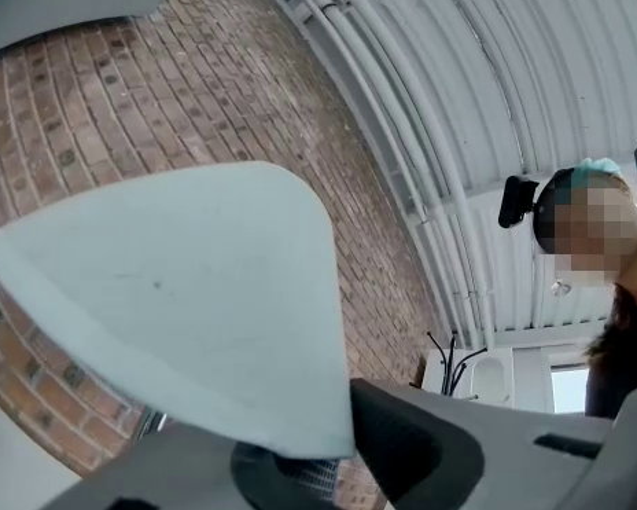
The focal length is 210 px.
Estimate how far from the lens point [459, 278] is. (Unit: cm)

approx. 143.3 cm

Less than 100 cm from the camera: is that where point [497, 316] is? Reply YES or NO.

NO

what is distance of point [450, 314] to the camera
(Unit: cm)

approx. 171.8 cm

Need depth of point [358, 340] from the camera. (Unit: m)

approx. 0.809 m

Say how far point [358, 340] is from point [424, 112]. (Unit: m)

approx. 1.280 m

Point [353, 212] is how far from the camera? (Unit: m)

approx. 0.987 m

